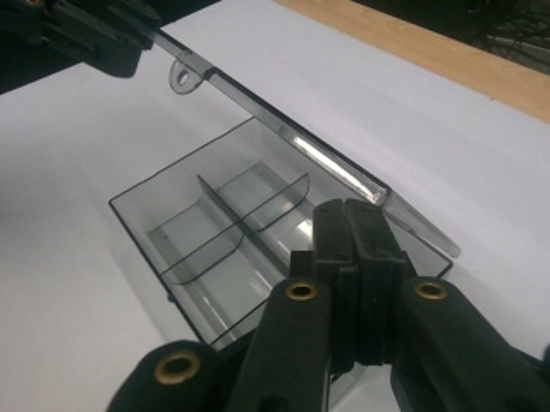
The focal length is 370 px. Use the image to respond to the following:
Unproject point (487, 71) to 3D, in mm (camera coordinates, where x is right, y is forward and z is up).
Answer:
(232, 388, 147)

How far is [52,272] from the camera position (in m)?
0.282

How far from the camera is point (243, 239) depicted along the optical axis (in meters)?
0.268

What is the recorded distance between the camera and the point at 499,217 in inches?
9.93

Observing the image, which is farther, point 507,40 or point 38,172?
point 507,40

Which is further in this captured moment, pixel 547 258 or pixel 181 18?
pixel 181 18

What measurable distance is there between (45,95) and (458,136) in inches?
17.42

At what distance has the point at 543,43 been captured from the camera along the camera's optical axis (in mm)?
1502

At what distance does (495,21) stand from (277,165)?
71.76 inches

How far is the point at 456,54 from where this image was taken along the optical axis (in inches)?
16.36

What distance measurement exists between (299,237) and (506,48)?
5.665 ft

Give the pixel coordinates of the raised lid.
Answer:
(284, 129)

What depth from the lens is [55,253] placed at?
29.3cm

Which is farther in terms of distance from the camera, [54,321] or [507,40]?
[507,40]

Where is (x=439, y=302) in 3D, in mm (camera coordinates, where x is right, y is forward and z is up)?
(29, 65, -17)

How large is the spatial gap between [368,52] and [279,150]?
193 mm

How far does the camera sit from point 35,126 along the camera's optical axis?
40.6 centimetres

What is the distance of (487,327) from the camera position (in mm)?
58
